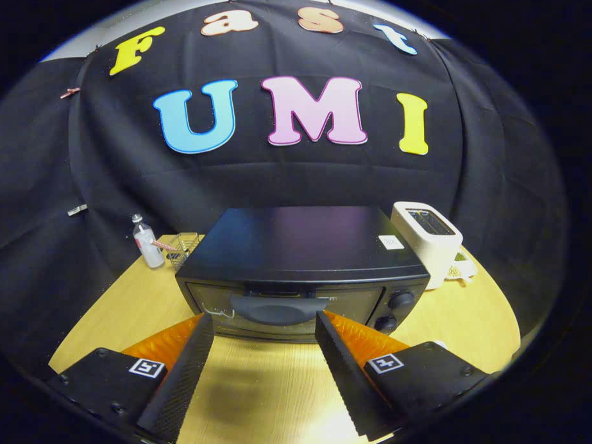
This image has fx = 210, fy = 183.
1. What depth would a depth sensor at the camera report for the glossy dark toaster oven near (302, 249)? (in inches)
10.5 inches
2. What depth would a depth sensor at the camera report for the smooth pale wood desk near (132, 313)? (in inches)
12.1 inches
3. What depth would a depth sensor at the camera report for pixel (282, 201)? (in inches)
32.2 inches
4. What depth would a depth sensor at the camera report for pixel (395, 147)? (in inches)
30.0 inches
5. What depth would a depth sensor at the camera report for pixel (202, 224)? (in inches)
32.1 inches
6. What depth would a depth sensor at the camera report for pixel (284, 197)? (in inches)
32.0 inches
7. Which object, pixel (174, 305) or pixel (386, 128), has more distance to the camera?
pixel (386, 128)
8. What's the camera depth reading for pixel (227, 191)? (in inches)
30.6 inches
